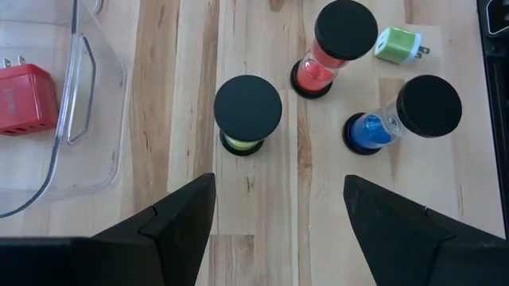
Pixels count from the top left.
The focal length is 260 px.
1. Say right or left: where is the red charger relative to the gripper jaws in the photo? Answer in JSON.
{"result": "left"}
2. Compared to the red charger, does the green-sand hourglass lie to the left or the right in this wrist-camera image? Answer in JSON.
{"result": "right"}
